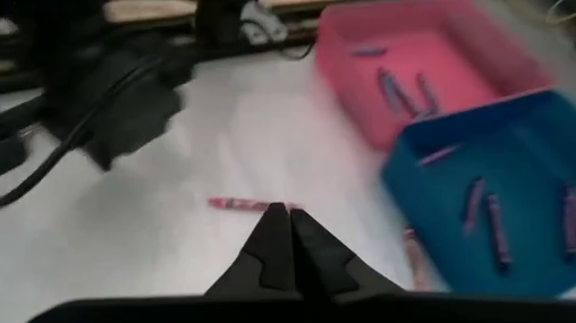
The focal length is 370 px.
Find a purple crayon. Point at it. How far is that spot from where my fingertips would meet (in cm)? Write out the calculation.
Where the fingertips would meet: at (287, 224), depth ≈ 10.9 cm
Purple crayon: at (492, 200), depth ≈ 40.4 cm
Forward = object depth - fingertip depth = 40.4 - 10.9 = 29.5 cm
Right of the fingertips ≈ 25.6 cm
Down from the fingertips ≈ 2.4 cm
Straight-line distance = √(forward² + right² + down²) = √(29.5² + 25.6² + 2.4²) = 39.1 cm
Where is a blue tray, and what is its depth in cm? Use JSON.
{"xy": [533, 147], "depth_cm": 46.6}
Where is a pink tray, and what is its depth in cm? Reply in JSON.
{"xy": [442, 37], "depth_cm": 56.7}
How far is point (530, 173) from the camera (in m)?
0.442
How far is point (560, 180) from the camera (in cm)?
44.4
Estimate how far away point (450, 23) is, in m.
0.554
